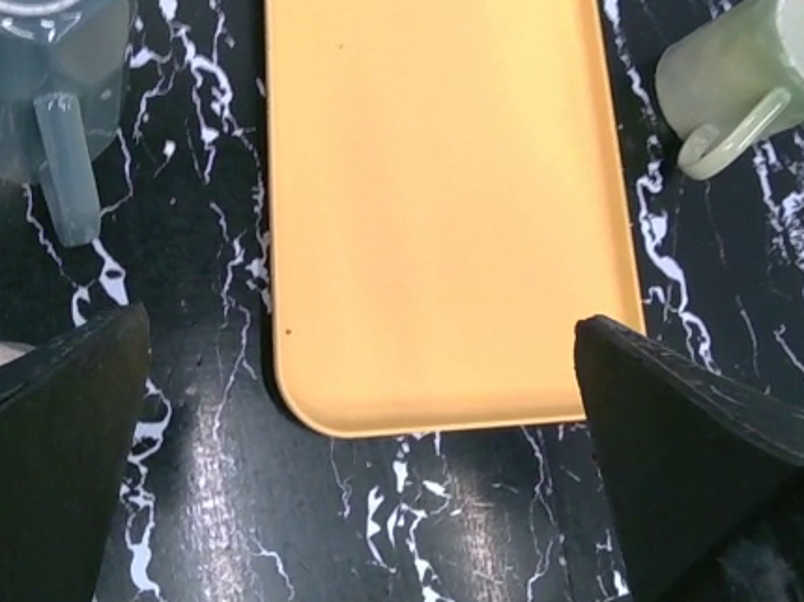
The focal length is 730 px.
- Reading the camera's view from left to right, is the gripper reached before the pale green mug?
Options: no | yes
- yes
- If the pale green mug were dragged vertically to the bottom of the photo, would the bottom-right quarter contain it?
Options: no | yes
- yes
